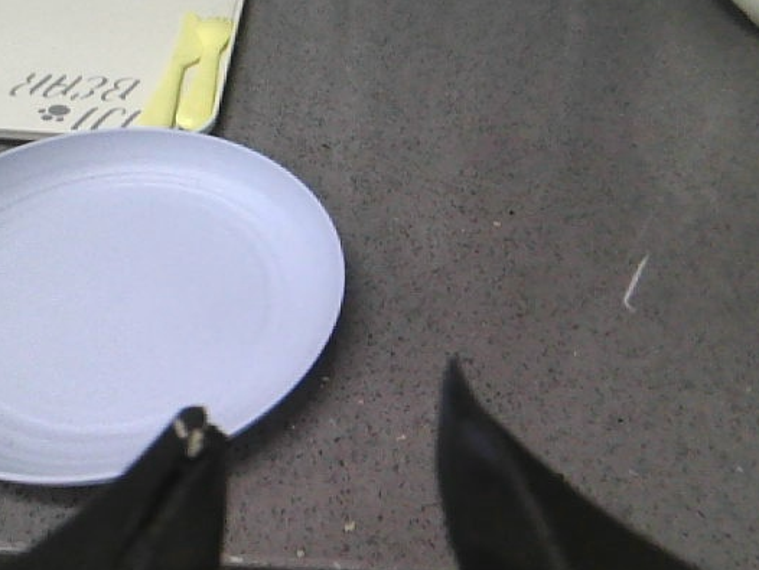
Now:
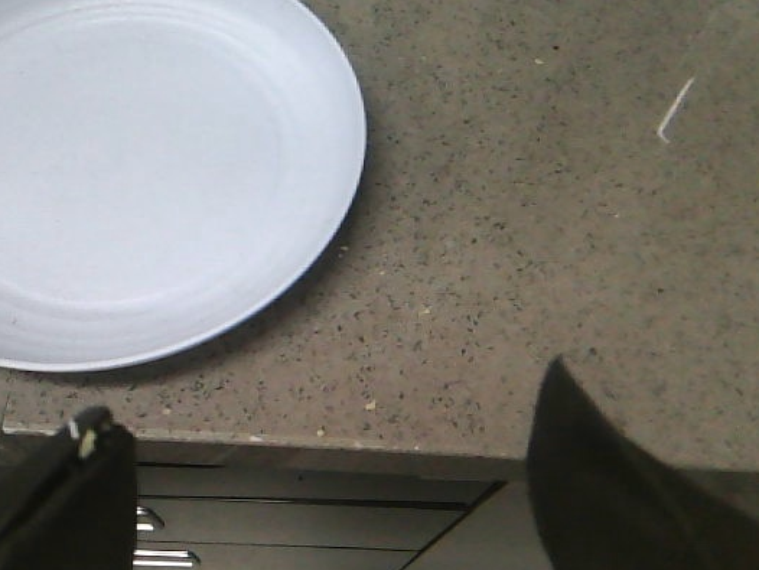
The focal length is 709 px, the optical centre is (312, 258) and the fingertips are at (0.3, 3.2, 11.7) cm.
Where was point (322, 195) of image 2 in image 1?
[305, 329]
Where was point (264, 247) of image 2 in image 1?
[250, 376]
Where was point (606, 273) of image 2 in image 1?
[568, 404]
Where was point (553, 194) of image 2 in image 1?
[515, 334]
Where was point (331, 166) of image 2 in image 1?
[313, 305]
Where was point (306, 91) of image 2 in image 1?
[292, 244]
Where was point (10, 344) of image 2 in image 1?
[7, 461]
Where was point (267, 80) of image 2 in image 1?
[258, 235]
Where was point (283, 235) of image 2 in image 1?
[268, 365]
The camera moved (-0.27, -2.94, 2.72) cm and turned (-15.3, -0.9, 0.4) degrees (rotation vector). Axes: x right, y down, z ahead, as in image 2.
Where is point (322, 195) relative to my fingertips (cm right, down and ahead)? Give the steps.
In image 1: (305, 329)
Lens distortion: small
Without the rotation = (305, 329) rotated by (15.3, 0.9, -0.4) degrees = (316, 138)
Disparity in y = 138 - 195 = -57 px
Pixels from centre = 138 - 258 = -120 px
Depth = (focal length · move down - pixels from centre · move ahead) / disparity = (709 · (-2.94) - (-120) · 2.72) / (-57) = (-2084.46 - (-326.4)) / (-57) = -1758.06 / (-57) = 30.8 cm
Right of the camera = (x - centre x) · depth / focal length = (322 - 312) · 30.8 / 709 = 0.4 cm
Down from the camera = (y - centre y) · depth / focal length = (195 - 258) · 30.8 / 709 = -2.7 cm
Offset = (right, down, depth) - fingertips = (0.4, -2.7, 30.8) - (0.3, 3.2, 11.7) = (0.1, -5.9, 19.1) cm
Between the fingers? no
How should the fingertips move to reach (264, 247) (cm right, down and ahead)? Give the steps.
In image 1: (250, 376)
Lens distortion: small
Without the rotation = (250, 376) rotated by (15.3, 0.9, -0.4) degrees = (262, 186)
Disparity in y = 186 - 247 = -61 px
Pixels from centre = 186 - 258 = -72 px
Depth = (focal length · move down - pixels from centre · move ahead) / disparity = (709 · (-2.94) - (-72) · 2.72) / (-61) = (-2084.46 - (-195.84)) / (-61) = -1888.62 / (-61) = 31.0 cm
Right of the camera = (x - centre x) · depth / focal length = (264 - 312) · 31.0 / 709 = -2.1 cm
Down from the camera = (y - centre y) · depth / focal length = (247 - 258) · 31.0 / 709 = -0.5 cm
Offset = (right, down, depth) - fingertips = (-2.1, -0.5, 31.0) - (0.3, 3.2, 11.7) = (-2.4, -3.7, 19.3) cm
Between the fingers? no
